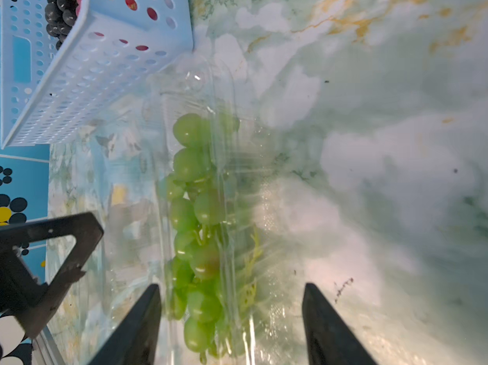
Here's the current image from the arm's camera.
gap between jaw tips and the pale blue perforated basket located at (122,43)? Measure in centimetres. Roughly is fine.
16

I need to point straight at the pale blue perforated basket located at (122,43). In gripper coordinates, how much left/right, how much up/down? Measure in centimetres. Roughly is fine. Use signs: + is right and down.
[-7, -7]

